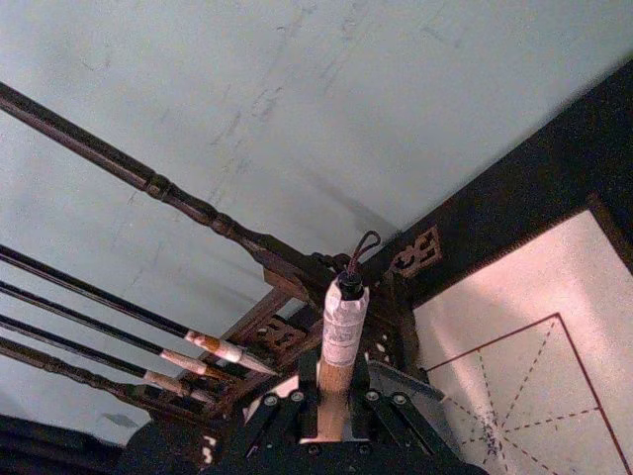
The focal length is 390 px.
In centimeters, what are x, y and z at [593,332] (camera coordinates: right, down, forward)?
(13.7, 4.6, 18.9)

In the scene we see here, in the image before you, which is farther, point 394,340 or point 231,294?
point 231,294

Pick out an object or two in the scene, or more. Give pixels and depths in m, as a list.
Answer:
- handle (343, 327): 0.136 m

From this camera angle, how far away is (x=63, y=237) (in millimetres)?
420

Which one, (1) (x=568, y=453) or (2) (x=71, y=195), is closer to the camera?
(1) (x=568, y=453)

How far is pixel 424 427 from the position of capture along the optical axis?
0.133 meters

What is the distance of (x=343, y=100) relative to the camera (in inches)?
11.50

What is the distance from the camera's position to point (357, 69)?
0.905ft

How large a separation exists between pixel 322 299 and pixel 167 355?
14.8cm

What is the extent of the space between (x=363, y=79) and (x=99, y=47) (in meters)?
0.190

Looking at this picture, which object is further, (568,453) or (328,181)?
(328,181)

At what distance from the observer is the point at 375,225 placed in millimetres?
377

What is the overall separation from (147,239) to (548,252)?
366mm

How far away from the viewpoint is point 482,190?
12.19 inches

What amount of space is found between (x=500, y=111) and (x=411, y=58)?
0.080 m

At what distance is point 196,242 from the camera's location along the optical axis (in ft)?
1.353

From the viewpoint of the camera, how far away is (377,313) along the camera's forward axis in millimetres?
273

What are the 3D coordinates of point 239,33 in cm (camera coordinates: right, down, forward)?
(-5.1, -13.9, 26.3)
